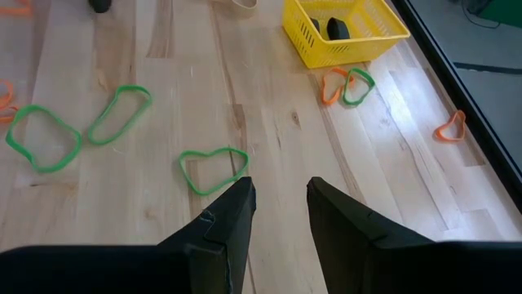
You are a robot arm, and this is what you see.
sideways offset the yellow basket @ [326, 51] vs gripper
(in mm)
right: 70
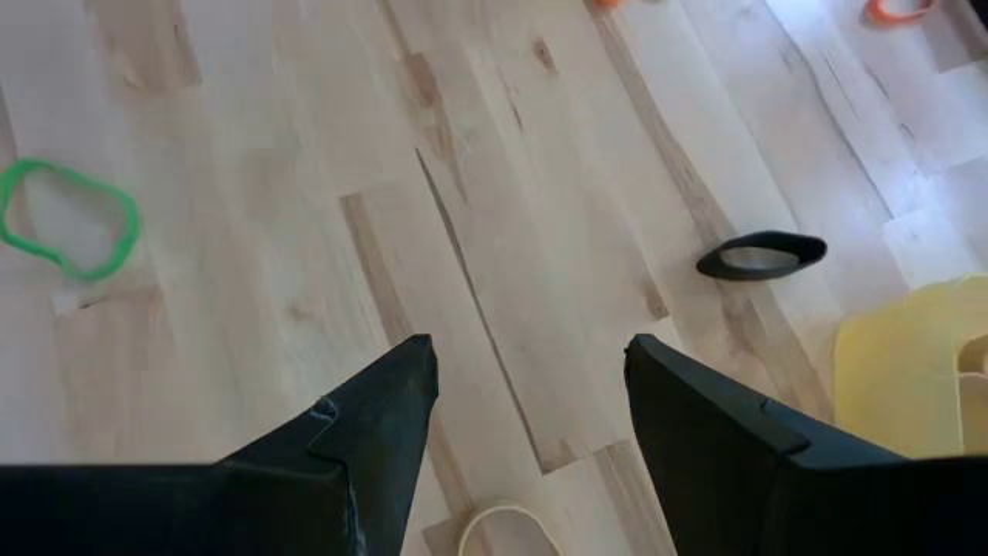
sideways offset the translucent yellow tray @ [911, 379] vs gripper
(in mm)
right: 163
